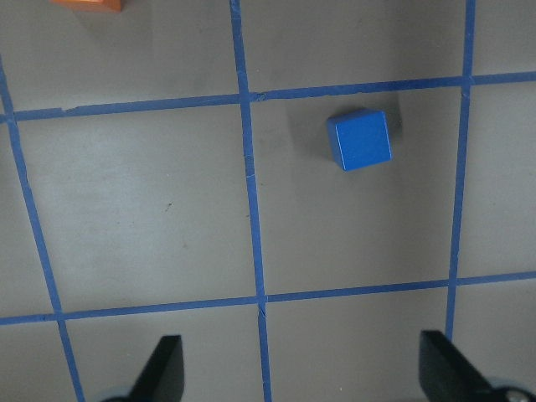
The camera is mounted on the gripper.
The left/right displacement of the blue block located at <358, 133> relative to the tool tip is 7.2 centimeters right.
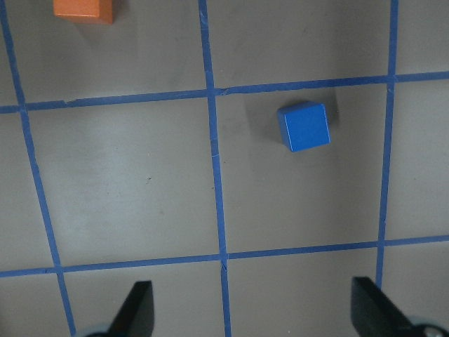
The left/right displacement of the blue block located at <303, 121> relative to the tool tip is 8.0 centimeters right.
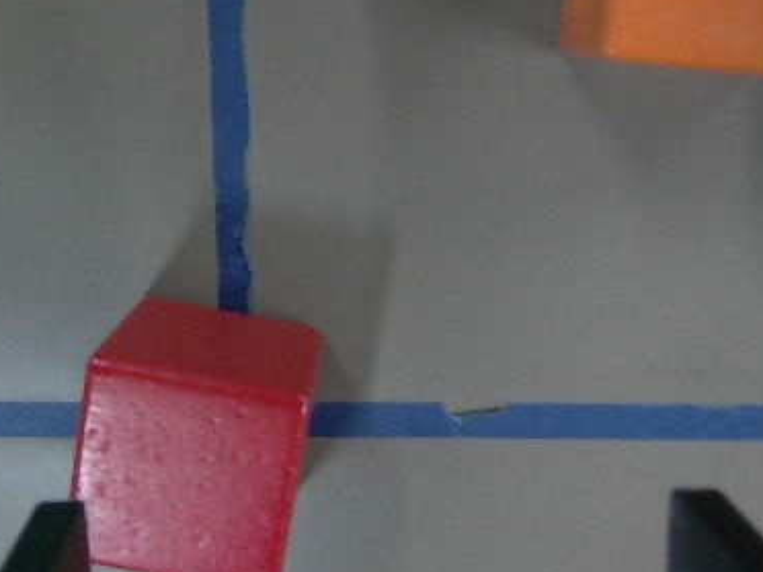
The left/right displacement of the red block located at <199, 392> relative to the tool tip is 3.4 centimeters left.
